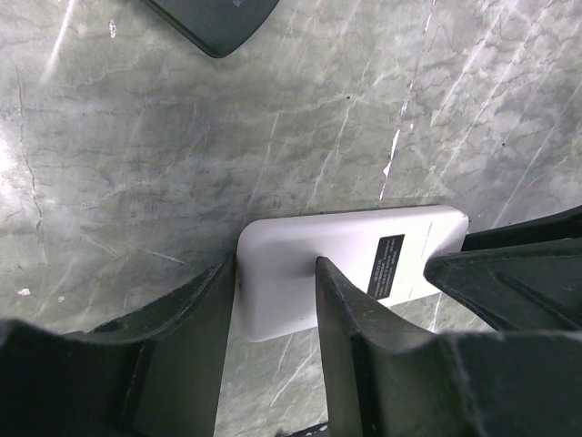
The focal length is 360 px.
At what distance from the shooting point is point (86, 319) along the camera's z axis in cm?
13.2

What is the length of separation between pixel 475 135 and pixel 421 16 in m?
0.08

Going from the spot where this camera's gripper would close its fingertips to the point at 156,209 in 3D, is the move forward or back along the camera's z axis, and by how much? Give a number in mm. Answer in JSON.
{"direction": "back", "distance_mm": 19}

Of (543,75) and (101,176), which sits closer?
(101,176)

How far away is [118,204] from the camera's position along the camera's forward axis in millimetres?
123

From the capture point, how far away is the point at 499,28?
0.18 metres

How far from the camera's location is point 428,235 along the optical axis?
18.3 centimetres

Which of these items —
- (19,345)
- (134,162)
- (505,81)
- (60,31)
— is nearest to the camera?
(19,345)

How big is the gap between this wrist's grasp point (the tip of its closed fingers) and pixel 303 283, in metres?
0.01

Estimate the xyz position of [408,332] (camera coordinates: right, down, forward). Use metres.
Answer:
(0.024, 0.023, 0.073)

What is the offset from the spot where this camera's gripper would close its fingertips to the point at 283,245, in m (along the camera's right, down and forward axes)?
(0.003, -0.008, -0.008)

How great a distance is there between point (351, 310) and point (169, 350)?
0.04 m

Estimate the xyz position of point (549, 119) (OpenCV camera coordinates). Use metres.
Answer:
(0.172, -0.067, 0.232)

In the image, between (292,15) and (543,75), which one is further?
(543,75)

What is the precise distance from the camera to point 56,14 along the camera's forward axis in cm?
9.7

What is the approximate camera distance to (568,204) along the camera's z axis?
29.1cm

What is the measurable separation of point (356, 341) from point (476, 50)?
17.7cm

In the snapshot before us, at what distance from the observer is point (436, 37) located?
0.534ft

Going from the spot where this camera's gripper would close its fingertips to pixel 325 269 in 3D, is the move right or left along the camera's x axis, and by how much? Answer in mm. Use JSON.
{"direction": "right", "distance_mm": 18}

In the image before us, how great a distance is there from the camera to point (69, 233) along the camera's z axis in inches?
4.68

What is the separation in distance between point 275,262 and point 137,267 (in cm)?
5.2

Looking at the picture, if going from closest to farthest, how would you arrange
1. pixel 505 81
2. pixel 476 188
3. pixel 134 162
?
pixel 134 162
pixel 505 81
pixel 476 188

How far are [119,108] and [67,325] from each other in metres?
0.08

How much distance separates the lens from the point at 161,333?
0.07 metres

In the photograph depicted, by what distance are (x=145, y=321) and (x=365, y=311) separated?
0.05 m

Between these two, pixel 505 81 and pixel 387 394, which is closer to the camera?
pixel 387 394

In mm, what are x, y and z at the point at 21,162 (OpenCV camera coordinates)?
(-80, -17, 105)
